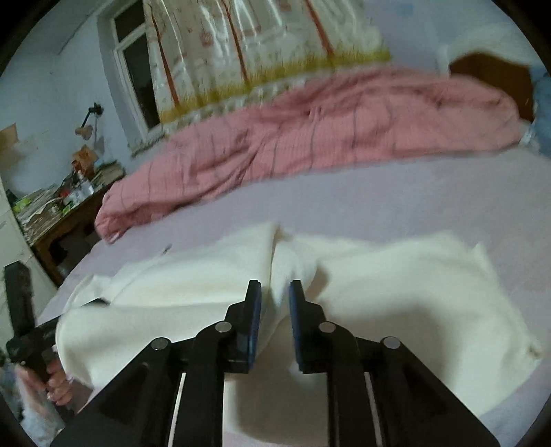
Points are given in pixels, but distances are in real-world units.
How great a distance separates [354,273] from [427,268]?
0.073m

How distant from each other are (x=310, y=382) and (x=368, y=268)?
0.364ft

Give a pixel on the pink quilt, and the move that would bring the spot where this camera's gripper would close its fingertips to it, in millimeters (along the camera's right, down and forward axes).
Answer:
[326, 137], offset (123, -263, 334)

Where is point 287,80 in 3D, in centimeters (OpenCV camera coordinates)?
(6.1, -73.0, 83.5)

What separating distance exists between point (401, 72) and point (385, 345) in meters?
0.818

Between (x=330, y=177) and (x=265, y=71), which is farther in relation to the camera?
(x=265, y=71)

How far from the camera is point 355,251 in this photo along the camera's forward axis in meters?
0.200

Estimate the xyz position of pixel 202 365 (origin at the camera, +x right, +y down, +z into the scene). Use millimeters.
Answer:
(-24, 44, 56)

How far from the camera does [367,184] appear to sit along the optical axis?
14.36 inches

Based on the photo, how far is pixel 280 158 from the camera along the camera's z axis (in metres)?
0.533

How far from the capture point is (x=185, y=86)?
0.812m

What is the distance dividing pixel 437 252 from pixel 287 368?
0.171 metres

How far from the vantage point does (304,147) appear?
19.54 inches

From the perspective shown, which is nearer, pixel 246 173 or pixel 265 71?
pixel 246 173

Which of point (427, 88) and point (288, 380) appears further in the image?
point (427, 88)

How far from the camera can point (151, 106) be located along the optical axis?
1180mm

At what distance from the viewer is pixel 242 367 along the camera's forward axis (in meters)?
0.064

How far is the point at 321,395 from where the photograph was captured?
111mm
